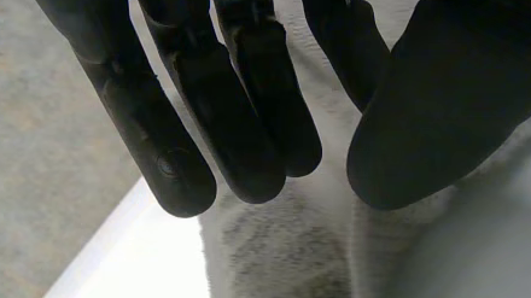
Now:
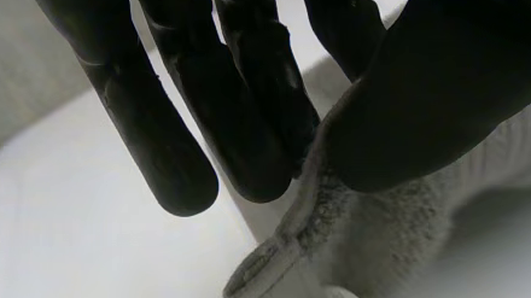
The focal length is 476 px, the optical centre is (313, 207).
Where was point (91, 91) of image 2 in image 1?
[91, 238]
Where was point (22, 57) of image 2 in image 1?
[5, 228]
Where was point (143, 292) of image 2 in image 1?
out of view
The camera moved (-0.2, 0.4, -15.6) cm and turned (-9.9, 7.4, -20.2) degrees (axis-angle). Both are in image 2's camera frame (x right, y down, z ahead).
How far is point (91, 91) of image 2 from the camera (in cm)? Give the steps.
Same point in image 1: (91, 238)
Lens distortion: small
With the camera's turn undone = (91, 238) rotated by (9.9, -7.4, 20.2) degrees = (25, 59)
Disparity in x = 25 - 91 = -66 px
Pixels from centre = 25 - 313 = -288 px
Depth = (focal length * move right - pixels from centre * move ahead) / disparity = (476 * (-0.2) - (-288) * (-15.6)) / (-66) = (-95.2 - 4492.8) / (-66) = -4588 / (-66) = 69.5 cm
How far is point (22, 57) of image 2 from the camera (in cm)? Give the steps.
Same point in image 1: (5, 228)
Lens distortion: small
With the camera's turn undone = (5, 228) rotated by (9.9, -7.4, 20.2) degrees = (-72, 11)
Disparity in x = -72 - 22 = -94 px
Pixels from centre = -72 - 313 = -385 px
Depth = (focal length * move right - pixels from centre * move ahead) / disparity = (476 * (-0.2) - (-385) * (-15.6)) / (-94) = (-95.2 - 6006) / (-94) = -6101.2 / (-94) = 64.9 cm
